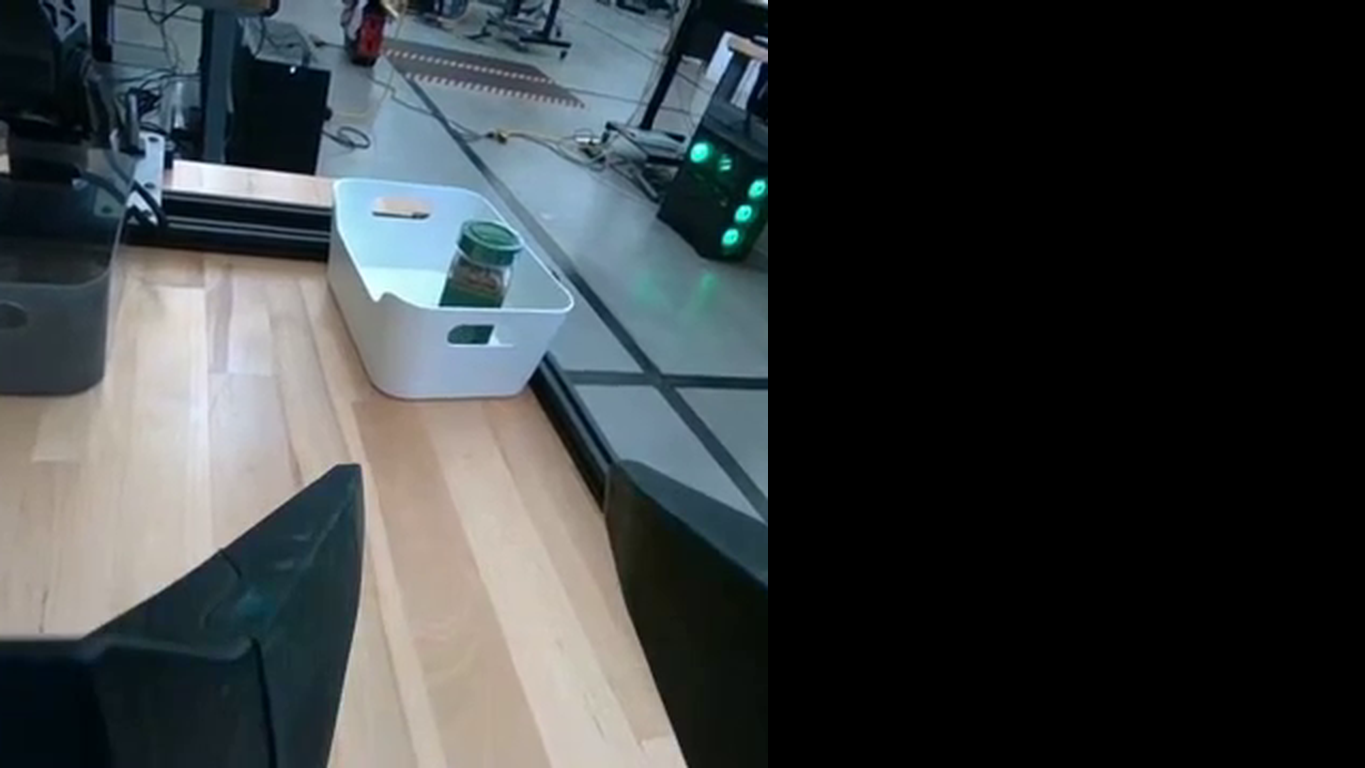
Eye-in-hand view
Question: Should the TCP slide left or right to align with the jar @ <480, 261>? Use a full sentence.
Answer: Relative to my fingers, the jar @ <480, 261> is on my right.

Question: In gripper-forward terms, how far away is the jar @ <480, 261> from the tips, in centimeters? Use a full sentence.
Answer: Looking down the gripper's axis, the fingertips are behind the jar @ <480, 261> by 36.6 centimeters.

